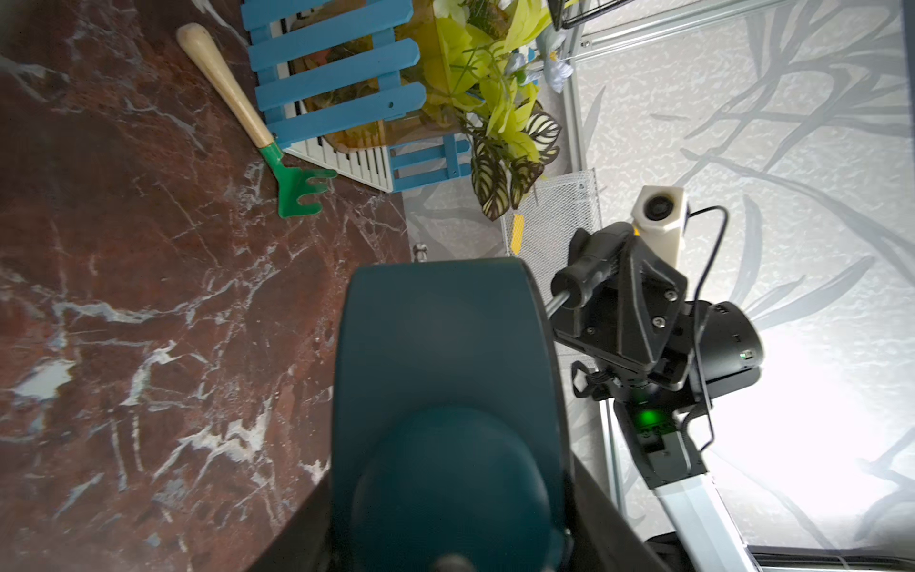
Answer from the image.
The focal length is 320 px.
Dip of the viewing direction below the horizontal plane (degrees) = 12
